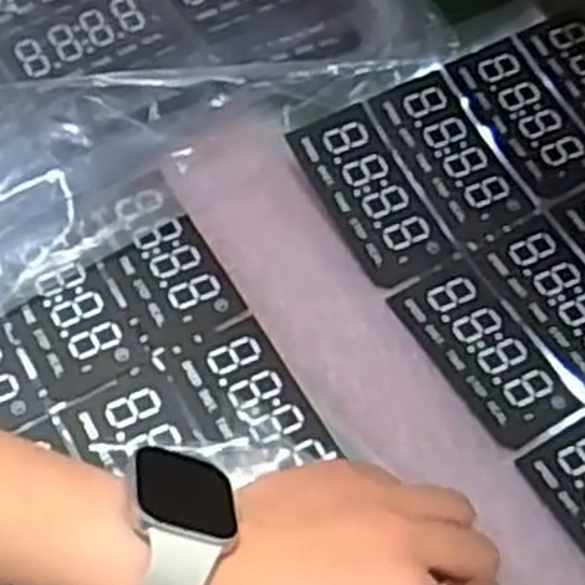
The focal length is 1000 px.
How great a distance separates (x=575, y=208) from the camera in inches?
20.36

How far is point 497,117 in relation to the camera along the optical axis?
533 mm

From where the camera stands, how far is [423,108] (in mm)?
522

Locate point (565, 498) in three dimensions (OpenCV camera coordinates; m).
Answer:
(0.118, 0.090, 0.442)

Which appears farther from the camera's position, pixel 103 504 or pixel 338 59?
pixel 338 59

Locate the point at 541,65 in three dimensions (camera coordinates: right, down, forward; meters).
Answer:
(0.133, -0.121, 0.553)

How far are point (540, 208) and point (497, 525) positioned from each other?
0.168 metres

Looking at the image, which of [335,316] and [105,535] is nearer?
[105,535]

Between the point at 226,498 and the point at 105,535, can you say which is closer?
the point at 105,535

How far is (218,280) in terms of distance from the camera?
47.6 centimetres

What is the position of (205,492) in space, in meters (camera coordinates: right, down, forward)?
(-0.032, 0.073, 0.360)

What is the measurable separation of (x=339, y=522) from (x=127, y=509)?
78 millimetres

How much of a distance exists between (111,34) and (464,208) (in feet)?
0.668

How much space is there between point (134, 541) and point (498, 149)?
295 mm

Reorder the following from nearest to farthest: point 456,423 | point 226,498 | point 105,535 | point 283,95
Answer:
point 105,535 → point 226,498 → point 456,423 → point 283,95

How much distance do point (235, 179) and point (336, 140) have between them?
2.11 inches

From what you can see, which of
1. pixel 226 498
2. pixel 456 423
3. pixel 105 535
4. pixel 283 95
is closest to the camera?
pixel 105 535

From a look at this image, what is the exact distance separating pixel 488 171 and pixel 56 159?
0.709ft

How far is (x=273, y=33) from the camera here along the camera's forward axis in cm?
53.3

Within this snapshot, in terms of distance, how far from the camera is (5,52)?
1.678 feet

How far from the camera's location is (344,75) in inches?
20.53

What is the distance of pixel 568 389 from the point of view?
1.543 ft

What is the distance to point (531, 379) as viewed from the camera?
0.469m
